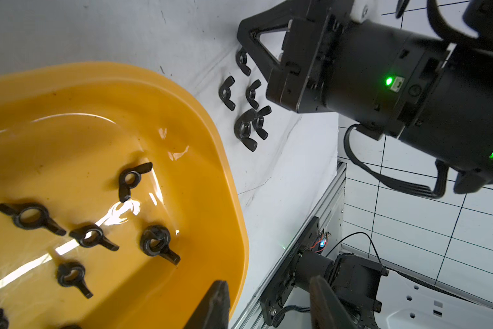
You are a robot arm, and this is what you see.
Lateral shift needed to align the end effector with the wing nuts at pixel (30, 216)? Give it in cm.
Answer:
Approximately 10.9 centimeters left.
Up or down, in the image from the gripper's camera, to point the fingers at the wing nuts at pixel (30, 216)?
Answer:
Direction: up.
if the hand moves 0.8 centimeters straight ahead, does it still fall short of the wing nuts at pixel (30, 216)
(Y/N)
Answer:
Y
